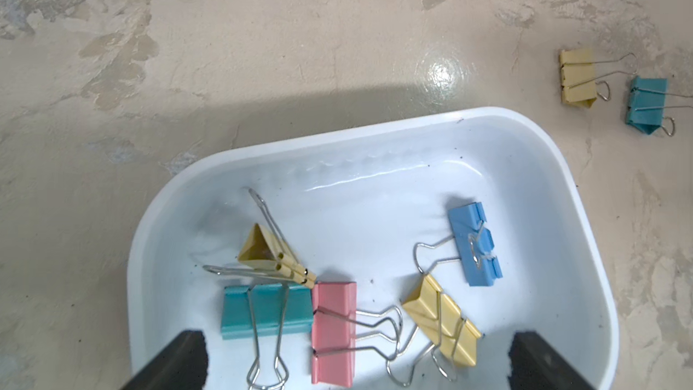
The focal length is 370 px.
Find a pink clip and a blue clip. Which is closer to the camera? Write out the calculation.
Pink clip: at (333, 294), depth ≈ 22.2 cm
Blue clip: at (472, 235), depth ≈ 25.0 cm
Compare the depths: 22.2 < 25.0
Closer: pink clip
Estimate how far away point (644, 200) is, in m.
0.335
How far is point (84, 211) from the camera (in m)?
0.225
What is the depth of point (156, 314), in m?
0.169
